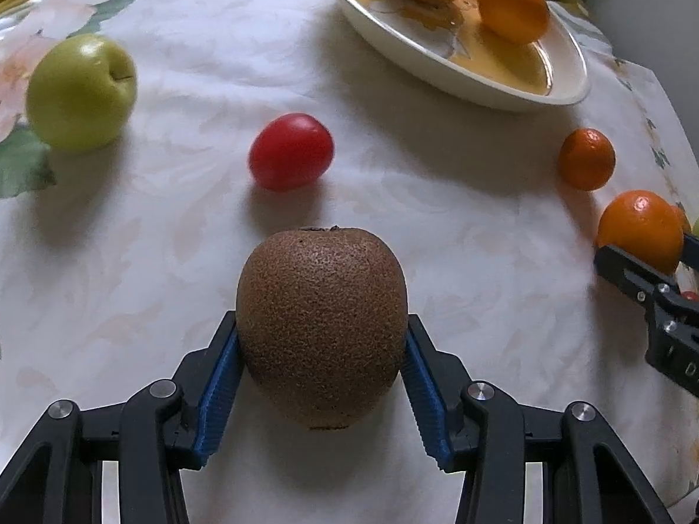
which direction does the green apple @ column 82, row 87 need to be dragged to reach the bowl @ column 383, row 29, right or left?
right

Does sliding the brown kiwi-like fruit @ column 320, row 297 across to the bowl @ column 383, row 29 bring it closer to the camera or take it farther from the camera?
farther

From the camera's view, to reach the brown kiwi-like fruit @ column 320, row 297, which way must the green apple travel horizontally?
right

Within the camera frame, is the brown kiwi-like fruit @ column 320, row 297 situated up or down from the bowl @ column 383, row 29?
down

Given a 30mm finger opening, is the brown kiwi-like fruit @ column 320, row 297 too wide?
yes

